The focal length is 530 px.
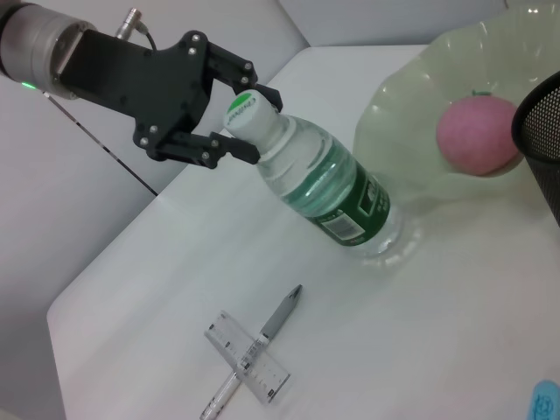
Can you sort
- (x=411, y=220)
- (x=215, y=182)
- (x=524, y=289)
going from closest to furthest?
(x=524, y=289) < (x=411, y=220) < (x=215, y=182)

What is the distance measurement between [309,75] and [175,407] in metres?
0.519

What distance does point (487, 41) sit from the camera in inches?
19.24

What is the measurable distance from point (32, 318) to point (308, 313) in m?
0.556

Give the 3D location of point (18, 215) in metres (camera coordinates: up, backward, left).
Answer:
(-0.006, -0.777, 0.388)

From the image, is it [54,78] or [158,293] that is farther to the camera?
[158,293]

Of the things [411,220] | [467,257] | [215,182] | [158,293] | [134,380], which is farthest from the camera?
[215,182]

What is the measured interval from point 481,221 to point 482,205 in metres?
0.018

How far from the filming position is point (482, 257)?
0.382m

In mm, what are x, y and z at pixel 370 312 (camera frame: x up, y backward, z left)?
(-79, -411, -66)

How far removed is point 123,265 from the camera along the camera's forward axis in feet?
2.453

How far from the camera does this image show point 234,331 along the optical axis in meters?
0.491

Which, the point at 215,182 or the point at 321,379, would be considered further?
the point at 215,182

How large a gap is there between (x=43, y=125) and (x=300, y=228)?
0.451 meters

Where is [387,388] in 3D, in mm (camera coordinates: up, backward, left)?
(-118, -357, -68)

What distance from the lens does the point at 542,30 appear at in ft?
1.484

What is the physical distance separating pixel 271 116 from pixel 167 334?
303 mm

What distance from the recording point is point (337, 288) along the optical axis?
451mm

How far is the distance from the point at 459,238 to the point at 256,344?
0.188 metres

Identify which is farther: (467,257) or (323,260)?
(323,260)

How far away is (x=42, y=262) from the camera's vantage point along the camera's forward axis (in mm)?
809

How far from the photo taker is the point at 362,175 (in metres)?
0.397

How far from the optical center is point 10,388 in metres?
0.834
